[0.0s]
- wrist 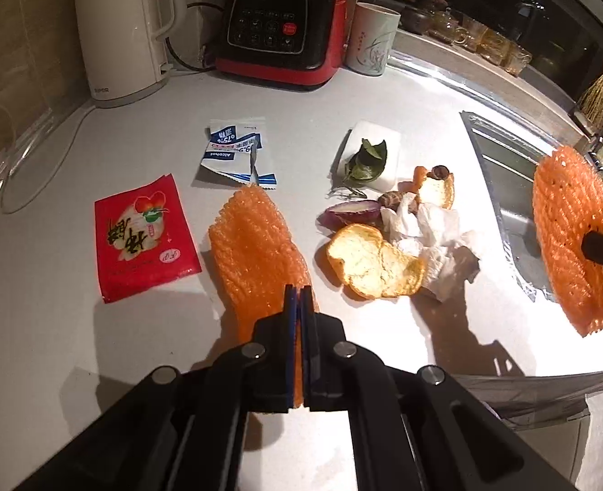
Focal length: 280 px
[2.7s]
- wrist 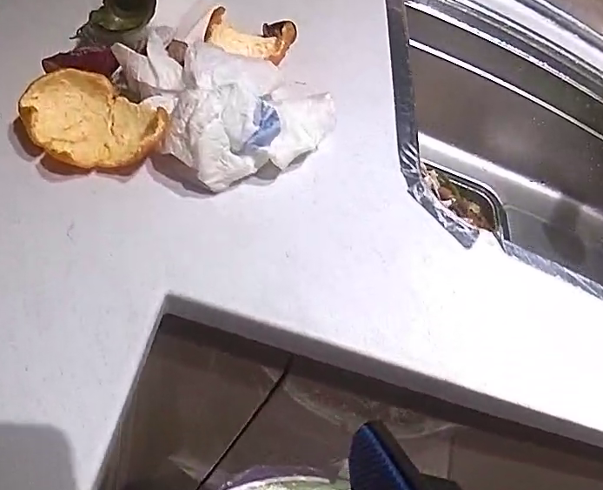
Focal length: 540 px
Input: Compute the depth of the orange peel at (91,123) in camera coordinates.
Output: 25.7 cm
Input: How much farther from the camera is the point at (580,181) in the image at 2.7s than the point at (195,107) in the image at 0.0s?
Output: 36.7 cm
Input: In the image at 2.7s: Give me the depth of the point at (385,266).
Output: 27.3 cm
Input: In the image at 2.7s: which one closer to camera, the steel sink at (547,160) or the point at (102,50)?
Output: The point at (102,50)
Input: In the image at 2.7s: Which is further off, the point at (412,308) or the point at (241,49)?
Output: The point at (241,49)
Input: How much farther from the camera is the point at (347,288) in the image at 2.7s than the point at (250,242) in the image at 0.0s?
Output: 9.6 cm
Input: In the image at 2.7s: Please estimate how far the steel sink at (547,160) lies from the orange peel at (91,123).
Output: 63.7 cm
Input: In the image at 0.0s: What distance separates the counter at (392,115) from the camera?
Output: 38.4 cm
